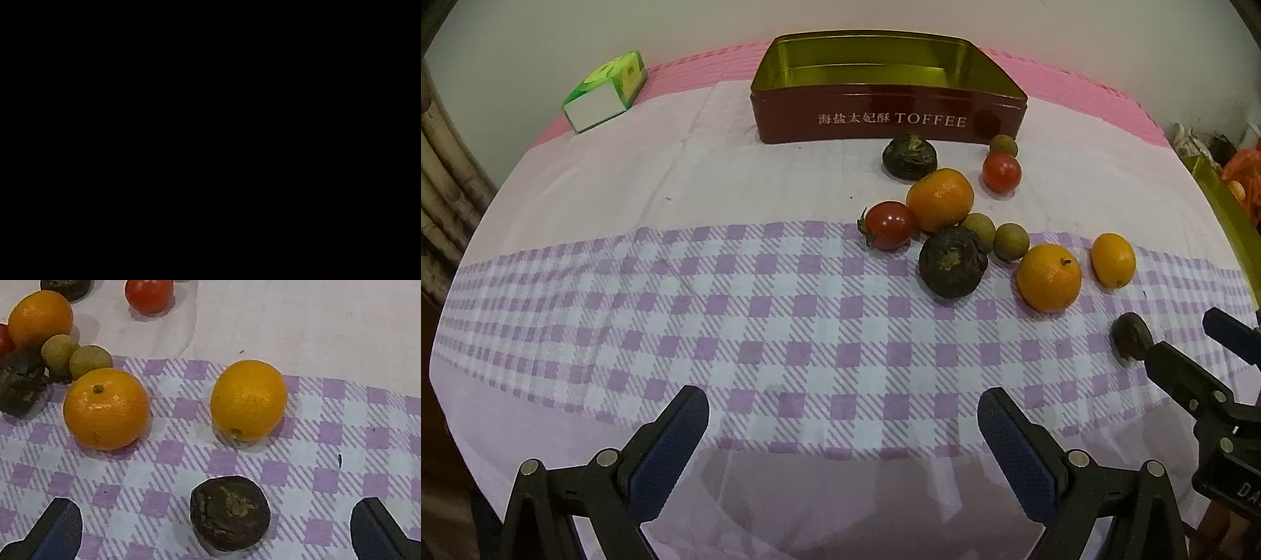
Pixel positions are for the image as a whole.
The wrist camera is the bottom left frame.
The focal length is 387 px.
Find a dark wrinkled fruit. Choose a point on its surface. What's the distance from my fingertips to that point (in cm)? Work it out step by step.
Where the fingertips would meet: at (222, 503), depth ≈ 12.9 cm
Dark wrinkled fruit: at (229, 512), depth ≈ 15.1 cm
Forward = object depth - fingertip depth = 15.1 - 12.9 = 2.2 cm
Right of the fingertips ≈ 0.3 cm
Down from the fingertips ≈ 1.0 cm
Total distance = √(forward² + right² + down²) = √(2.2² + 0.3² + 1.0²) = 2.4 cm
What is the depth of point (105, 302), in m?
0.256
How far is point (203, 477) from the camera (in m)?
0.181
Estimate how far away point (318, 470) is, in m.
0.184
